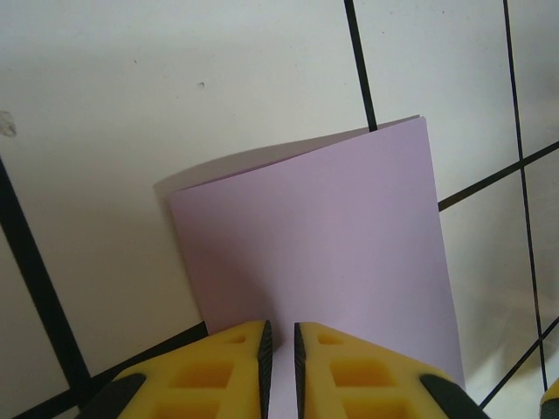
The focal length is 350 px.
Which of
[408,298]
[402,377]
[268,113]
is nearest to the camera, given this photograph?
[402,377]

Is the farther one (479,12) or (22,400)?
(479,12)

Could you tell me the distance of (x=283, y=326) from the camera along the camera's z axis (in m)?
0.098

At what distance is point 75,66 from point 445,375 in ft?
0.307

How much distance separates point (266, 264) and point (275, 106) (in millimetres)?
43

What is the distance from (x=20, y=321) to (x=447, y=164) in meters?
0.143

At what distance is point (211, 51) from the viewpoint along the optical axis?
0.274 feet

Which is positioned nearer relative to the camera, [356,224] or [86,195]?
[86,195]

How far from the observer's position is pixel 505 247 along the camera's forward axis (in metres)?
0.165

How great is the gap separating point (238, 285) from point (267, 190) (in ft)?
0.086

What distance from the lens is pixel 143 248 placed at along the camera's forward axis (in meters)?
0.077

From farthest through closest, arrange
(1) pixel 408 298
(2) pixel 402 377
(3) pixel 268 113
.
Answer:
(1) pixel 408 298 → (3) pixel 268 113 → (2) pixel 402 377

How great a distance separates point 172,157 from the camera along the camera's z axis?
0.080 m

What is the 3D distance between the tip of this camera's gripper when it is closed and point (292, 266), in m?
0.019

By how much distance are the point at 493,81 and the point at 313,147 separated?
10.7 cm

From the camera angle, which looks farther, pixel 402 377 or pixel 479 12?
pixel 479 12

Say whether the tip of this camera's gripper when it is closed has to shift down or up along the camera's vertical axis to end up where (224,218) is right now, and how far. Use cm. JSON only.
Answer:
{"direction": "up", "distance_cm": 3.2}

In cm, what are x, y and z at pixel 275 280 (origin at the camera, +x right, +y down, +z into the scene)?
(-0.1, 1.9, 9.6)

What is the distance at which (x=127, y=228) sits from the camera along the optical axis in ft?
0.247

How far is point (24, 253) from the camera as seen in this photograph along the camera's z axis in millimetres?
66

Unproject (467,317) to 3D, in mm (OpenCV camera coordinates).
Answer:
(83, 46, 149)

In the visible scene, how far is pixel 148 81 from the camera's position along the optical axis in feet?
0.250

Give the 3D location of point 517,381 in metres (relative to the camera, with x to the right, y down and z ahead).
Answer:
(0.124, 0.088, 0.177)

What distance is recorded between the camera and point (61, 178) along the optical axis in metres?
0.068

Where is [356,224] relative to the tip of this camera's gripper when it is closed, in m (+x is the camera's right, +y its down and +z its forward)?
(0.024, -0.030, 0.018)

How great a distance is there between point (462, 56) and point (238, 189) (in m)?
0.115

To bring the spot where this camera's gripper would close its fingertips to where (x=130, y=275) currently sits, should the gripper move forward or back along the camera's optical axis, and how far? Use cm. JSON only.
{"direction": "back", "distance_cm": 1.8}
